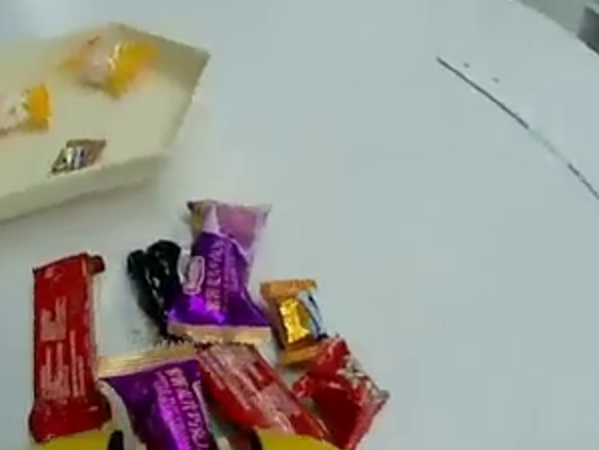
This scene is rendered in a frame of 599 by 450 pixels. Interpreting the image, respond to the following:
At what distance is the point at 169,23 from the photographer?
1.303 feet

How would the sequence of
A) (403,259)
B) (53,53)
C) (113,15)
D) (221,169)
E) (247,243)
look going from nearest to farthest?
(247,243), (403,259), (221,169), (53,53), (113,15)

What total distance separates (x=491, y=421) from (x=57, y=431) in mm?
195

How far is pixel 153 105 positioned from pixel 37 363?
200mm

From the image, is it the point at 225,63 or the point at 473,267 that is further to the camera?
the point at 225,63

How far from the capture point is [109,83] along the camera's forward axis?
0.284 meters

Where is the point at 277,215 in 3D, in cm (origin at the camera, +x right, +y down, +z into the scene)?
(-1.2, -0.6, 23.5)

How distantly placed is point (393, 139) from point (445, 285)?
12.4cm

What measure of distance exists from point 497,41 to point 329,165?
44.4 centimetres

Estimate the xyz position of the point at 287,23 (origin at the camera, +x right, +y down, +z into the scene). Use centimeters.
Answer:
(-0.2, -22.0, 42.7)

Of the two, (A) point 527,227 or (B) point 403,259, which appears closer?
(B) point 403,259

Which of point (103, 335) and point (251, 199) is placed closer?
point (103, 335)

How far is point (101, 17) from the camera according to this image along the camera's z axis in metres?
0.404

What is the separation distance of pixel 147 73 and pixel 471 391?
30.8 cm

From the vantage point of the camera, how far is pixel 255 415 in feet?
0.492

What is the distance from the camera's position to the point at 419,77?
1.253 feet

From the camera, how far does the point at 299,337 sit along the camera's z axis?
177 millimetres

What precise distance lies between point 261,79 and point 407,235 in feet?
0.589

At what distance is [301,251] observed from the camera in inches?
8.69

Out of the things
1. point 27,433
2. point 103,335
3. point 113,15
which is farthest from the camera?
point 113,15

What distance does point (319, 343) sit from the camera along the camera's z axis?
0.177 meters

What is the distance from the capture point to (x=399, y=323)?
0.202 meters

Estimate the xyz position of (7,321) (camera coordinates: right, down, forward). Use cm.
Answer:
(-13.7, 4.6, 16.2)
